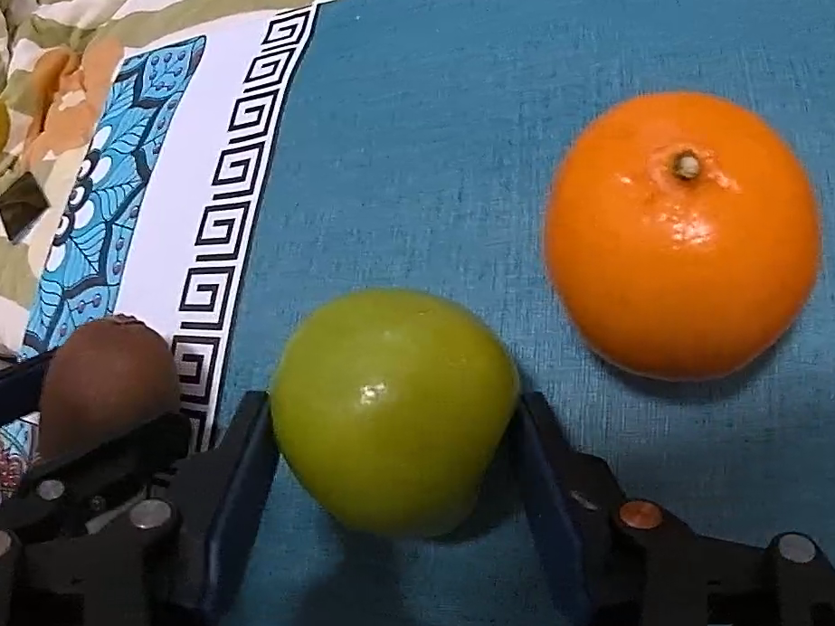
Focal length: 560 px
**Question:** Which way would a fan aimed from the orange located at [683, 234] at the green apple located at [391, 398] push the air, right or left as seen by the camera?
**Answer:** left

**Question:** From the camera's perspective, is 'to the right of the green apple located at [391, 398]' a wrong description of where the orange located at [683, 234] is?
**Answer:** no

